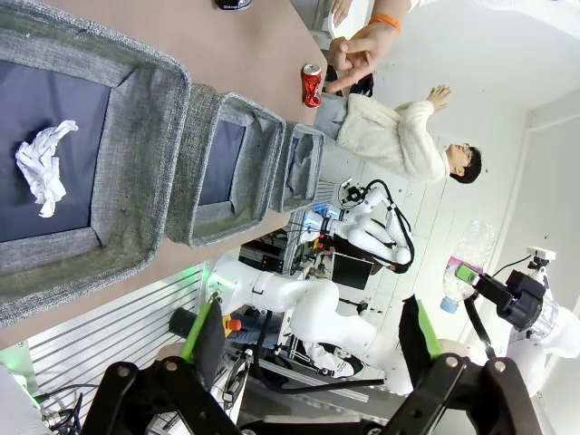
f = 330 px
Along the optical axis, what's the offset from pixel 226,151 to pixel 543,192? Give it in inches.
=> approximately 73.8 inches
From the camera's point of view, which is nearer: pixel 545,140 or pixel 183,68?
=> pixel 183,68
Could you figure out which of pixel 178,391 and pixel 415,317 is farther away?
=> pixel 415,317
